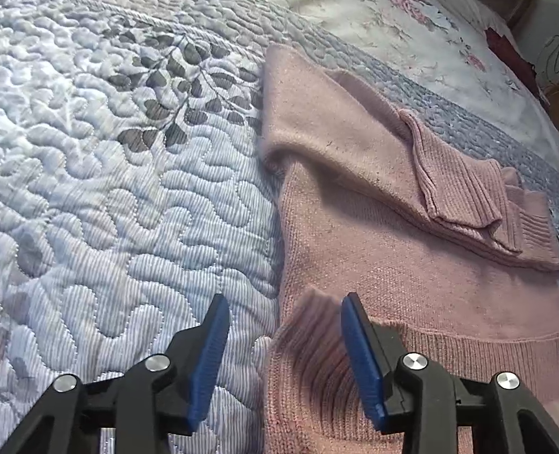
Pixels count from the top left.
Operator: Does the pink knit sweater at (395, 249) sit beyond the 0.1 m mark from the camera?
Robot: Yes.
